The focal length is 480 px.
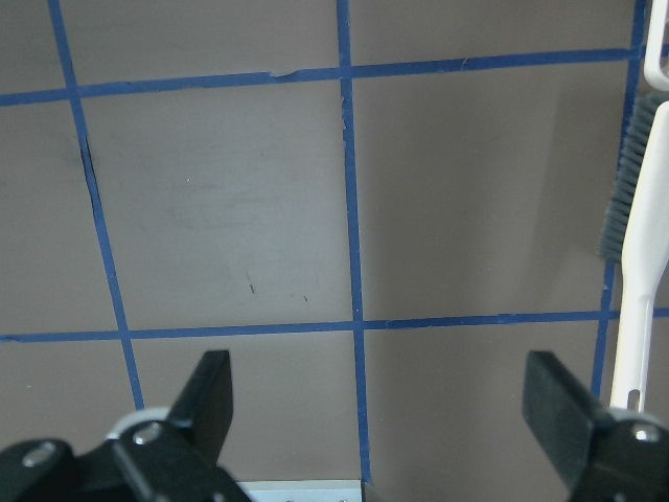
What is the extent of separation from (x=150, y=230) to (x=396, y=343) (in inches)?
10.19

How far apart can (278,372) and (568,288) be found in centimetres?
29.1

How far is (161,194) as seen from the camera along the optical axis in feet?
1.455

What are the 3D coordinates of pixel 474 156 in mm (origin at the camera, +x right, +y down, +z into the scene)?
(118, -82, 424)

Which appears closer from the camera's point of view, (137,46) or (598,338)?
(137,46)

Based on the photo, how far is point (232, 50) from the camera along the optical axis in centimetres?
40.7

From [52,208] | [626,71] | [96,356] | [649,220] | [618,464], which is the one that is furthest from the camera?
[96,356]

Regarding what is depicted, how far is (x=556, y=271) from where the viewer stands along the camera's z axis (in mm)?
447

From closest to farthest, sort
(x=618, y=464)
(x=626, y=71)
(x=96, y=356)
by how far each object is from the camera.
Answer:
(x=618, y=464), (x=626, y=71), (x=96, y=356)

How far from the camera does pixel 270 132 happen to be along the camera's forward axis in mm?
425

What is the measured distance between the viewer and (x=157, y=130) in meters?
0.428

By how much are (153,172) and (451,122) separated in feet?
0.882

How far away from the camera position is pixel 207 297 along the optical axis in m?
0.471

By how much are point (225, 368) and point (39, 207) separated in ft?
1.351

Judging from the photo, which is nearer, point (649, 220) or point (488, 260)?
point (649, 220)

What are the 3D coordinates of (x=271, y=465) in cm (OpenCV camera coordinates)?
(-7.3, 23.2, 51.8)

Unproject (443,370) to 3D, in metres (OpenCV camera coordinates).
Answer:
(0.103, 0.119, 0.476)

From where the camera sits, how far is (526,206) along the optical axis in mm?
433

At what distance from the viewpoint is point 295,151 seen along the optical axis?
0.429m

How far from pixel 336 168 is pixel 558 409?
0.338 meters

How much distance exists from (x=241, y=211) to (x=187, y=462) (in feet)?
1.222

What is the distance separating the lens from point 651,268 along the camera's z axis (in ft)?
1.264

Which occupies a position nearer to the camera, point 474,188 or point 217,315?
point 474,188
